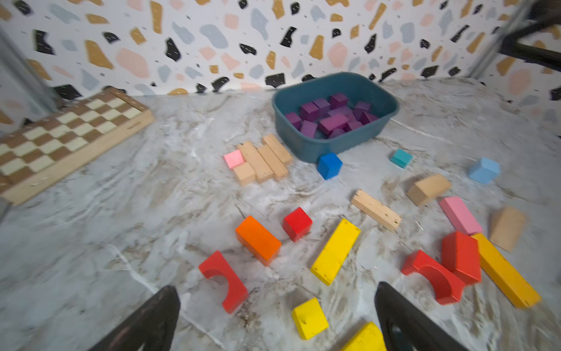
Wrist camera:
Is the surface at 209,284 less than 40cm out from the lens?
yes
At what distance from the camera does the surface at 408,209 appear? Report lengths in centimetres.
That's 32.4cm.
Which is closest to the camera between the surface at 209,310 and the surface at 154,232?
The surface at 209,310 is closest.
